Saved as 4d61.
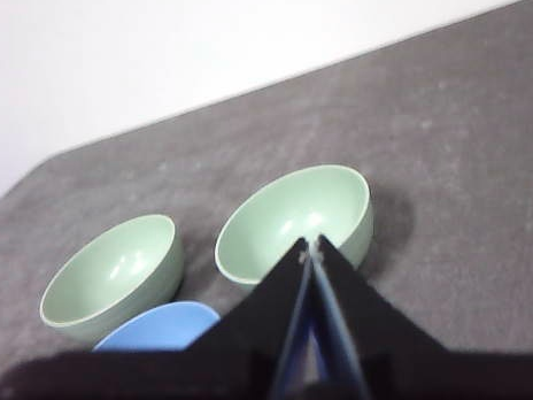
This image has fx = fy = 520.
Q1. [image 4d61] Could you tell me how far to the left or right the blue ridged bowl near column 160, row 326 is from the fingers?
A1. For the blue ridged bowl near column 160, row 326: 114 millimeters to the left.

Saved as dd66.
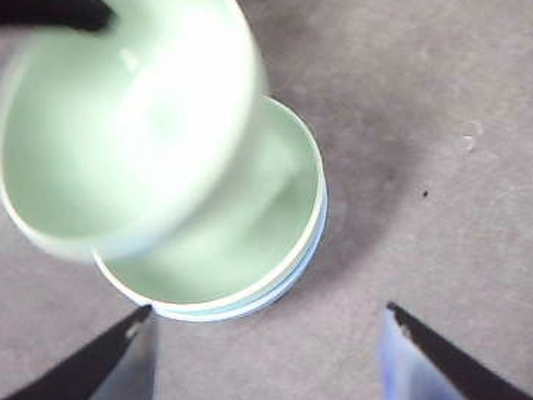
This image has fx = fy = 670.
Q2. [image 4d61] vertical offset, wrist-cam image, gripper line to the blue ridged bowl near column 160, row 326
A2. Target offset 193 millimeters down.

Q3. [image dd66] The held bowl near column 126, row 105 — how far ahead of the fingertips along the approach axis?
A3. Something like 232 millimeters.

